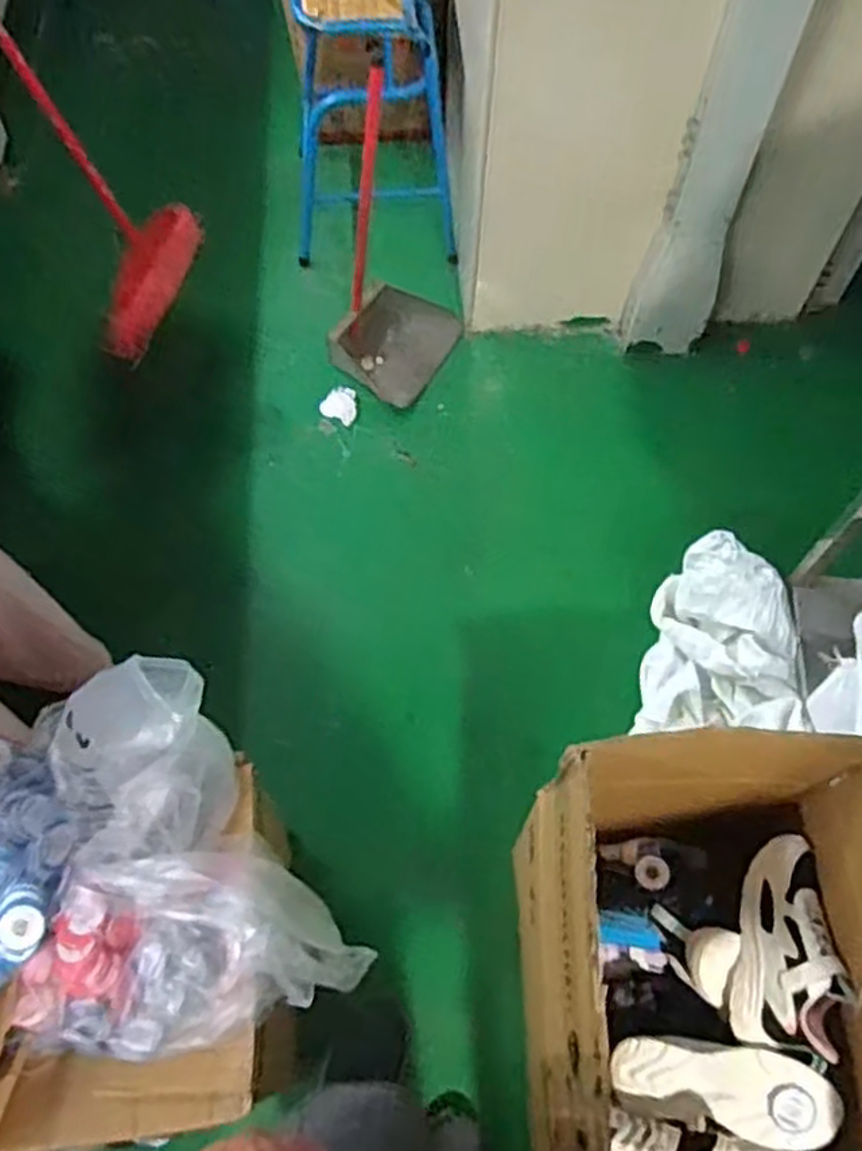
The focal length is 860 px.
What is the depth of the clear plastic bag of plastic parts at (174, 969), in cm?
96.7
